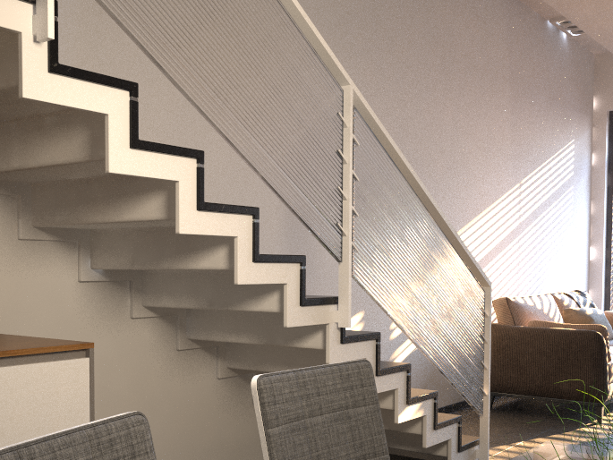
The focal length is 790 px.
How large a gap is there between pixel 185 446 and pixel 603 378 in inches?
135

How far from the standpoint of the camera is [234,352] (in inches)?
158

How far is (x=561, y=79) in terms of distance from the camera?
8.40 meters

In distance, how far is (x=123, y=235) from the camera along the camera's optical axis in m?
3.24

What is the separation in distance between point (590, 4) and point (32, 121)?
5865 millimetres

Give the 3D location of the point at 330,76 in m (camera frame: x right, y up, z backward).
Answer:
(0.09, 0.60, -3.22)

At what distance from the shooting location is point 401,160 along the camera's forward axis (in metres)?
3.66

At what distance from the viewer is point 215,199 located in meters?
4.05

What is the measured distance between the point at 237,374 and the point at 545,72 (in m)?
5.25

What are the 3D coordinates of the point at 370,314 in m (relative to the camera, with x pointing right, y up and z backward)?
(0.43, -0.56, -5.28)

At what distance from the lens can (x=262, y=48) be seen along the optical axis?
2867 millimetres

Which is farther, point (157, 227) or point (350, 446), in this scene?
point (157, 227)

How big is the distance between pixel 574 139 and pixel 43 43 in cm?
749

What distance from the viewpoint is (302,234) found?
467cm

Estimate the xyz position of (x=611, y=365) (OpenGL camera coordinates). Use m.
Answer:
(2.28, -1.02, -5.97)

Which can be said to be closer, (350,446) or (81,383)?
(350,446)

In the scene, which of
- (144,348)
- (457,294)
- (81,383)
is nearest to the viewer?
(81,383)

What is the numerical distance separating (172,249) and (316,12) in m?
2.29

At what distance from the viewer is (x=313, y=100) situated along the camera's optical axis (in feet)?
10.2

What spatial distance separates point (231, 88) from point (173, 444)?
1.87 meters

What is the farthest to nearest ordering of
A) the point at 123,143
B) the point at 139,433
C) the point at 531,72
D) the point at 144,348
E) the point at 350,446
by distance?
the point at 531,72
the point at 144,348
the point at 123,143
the point at 350,446
the point at 139,433

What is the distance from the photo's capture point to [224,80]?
269cm

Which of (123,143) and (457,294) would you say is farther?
(457,294)
